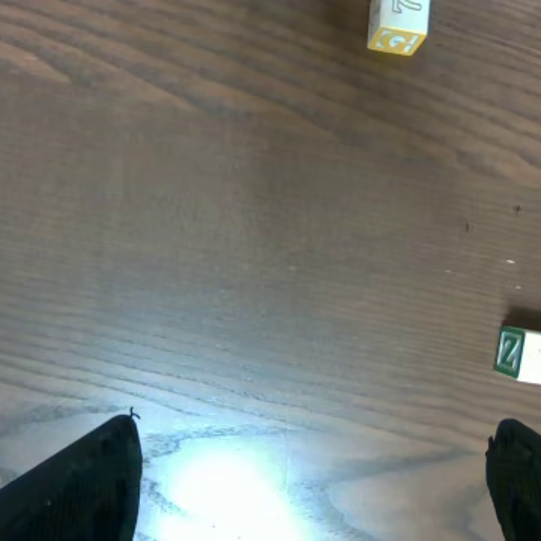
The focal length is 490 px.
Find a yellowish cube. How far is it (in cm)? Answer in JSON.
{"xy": [394, 21], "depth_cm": 28.1}
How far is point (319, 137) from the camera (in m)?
0.305
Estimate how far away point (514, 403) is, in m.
0.324
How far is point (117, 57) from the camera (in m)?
0.287
